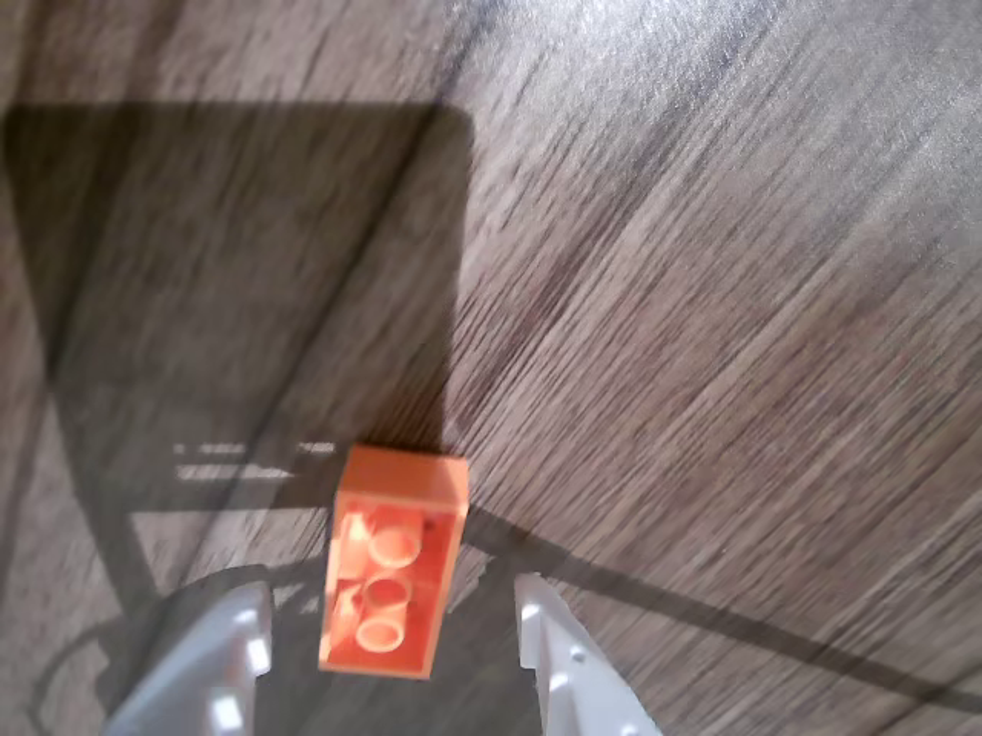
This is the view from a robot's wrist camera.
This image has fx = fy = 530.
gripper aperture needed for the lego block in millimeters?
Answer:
16 millimeters
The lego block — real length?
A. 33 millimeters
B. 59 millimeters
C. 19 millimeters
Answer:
A
